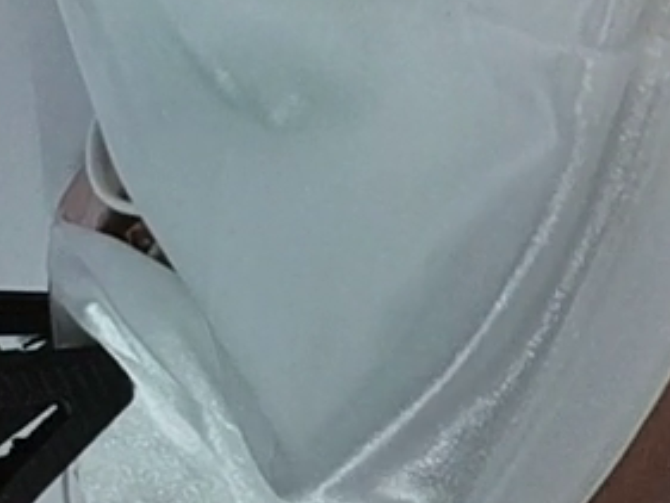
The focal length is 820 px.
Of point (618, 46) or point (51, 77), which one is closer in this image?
point (618, 46)

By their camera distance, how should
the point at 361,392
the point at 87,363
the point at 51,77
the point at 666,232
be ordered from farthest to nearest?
the point at 51,77 → the point at 87,363 → the point at 361,392 → the point at 666,232

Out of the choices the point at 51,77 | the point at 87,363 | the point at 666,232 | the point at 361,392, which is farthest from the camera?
the point at 51,77

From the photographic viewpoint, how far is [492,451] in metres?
0.10

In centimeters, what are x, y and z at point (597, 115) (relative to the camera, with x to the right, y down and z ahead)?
(3.2, -1.6, 9.5)

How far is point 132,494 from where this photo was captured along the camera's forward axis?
17.9 cm

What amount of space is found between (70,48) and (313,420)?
165mm

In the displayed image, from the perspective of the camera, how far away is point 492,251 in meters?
0.11

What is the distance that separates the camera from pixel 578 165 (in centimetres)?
9.7

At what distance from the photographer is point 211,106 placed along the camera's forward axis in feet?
0.45

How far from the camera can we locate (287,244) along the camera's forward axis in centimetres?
12.9

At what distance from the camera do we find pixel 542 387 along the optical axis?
0.10 m

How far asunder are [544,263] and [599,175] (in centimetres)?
1.3

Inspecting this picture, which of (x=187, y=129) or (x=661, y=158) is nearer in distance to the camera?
(x=661, y=158)

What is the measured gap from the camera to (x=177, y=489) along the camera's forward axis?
0.17 metres

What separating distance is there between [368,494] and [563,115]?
62 mm

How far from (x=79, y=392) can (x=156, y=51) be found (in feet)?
0.24

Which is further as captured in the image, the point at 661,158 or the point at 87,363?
the point at 87,363

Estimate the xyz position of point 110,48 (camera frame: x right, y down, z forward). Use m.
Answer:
(-0.041, -0.037, 0.143)

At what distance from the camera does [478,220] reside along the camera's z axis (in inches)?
4.25

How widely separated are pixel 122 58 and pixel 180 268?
0.04 meters

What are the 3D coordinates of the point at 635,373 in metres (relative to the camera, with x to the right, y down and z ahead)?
(0.035, 0.014, 0.090)

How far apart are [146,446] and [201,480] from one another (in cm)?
1.5
